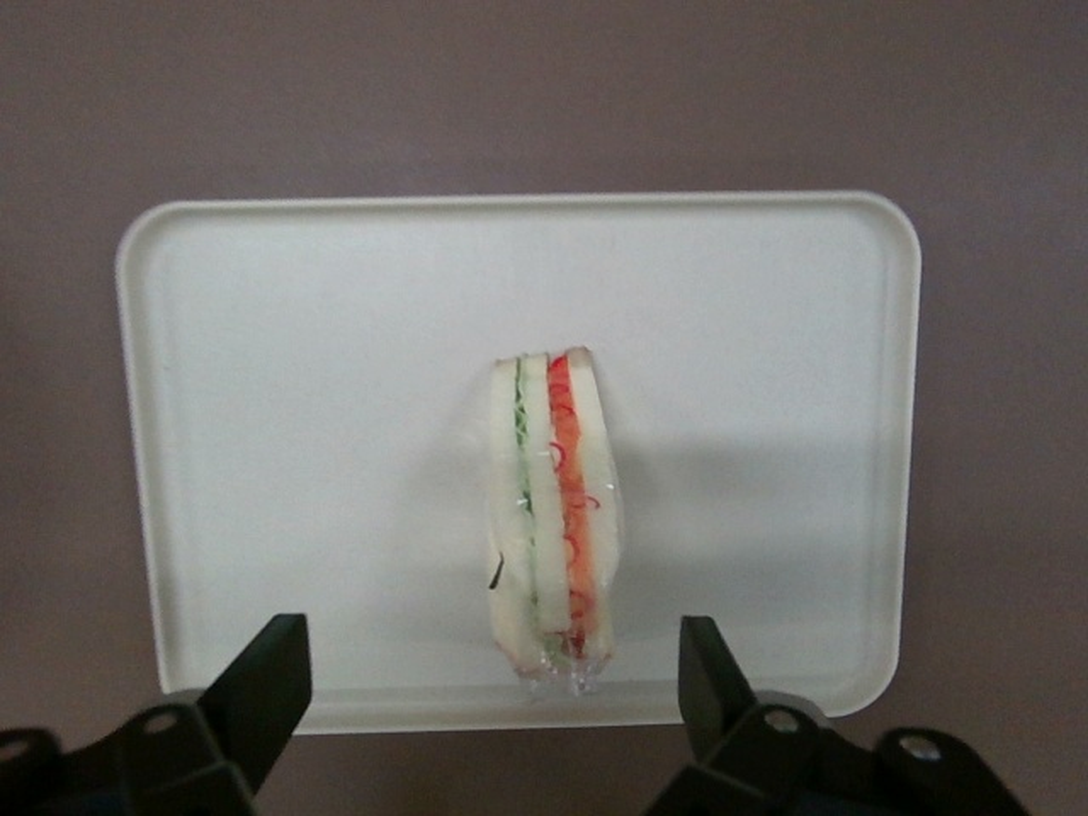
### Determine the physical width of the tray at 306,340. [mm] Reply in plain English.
267 mm wide.

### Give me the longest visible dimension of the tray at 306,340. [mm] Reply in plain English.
That's around 384 mm.

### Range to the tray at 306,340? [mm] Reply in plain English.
Its depth is about 316 mm.

